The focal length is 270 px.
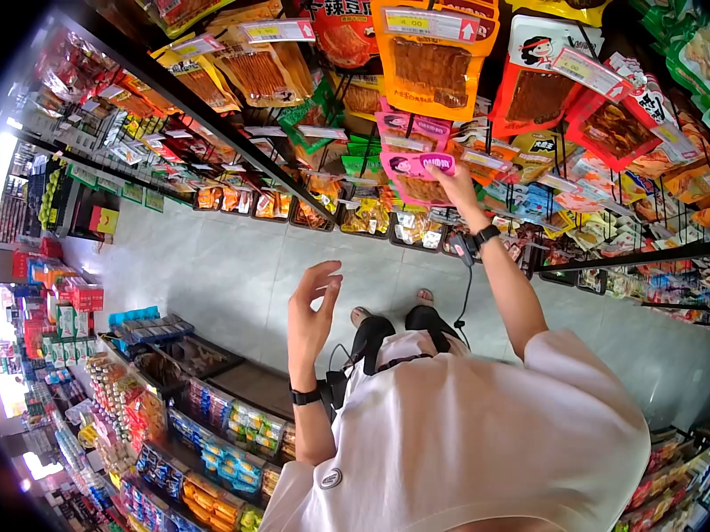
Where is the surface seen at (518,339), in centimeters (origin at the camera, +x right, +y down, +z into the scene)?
(29.1, 13.4, 41.3)

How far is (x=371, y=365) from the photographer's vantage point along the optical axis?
52.8cm

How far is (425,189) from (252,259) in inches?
61.71

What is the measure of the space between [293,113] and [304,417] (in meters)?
0.726

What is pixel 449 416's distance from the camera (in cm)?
27.2

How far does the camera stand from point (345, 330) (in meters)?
1.728

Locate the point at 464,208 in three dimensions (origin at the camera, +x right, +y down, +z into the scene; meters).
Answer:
(0.216, -0.115, 0.502)

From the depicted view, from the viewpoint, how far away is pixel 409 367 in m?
0.433

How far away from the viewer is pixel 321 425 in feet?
1.342

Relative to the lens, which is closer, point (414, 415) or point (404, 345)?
point (414, 415)

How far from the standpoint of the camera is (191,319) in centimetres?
202.4

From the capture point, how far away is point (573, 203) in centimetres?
57.3

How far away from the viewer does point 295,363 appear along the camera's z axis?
38.9 cm

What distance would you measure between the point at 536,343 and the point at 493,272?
6.66 inches

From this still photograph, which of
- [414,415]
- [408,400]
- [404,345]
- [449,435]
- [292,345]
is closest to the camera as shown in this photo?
[449,435]

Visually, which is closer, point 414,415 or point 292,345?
point 414,415

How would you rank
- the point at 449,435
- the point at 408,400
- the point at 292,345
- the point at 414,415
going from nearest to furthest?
the point at 449,435 → the point at 414,415 → the point at 408,400 → the point at 292,345

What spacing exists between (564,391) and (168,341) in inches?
89.95

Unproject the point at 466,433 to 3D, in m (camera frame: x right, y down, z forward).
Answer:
(0.113, 0.178, 0.230)

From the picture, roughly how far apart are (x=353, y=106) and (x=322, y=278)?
0.577 meters

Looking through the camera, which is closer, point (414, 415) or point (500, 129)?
point (414, 415)

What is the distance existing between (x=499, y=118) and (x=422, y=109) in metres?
0.148

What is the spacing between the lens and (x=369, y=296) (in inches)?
66.32
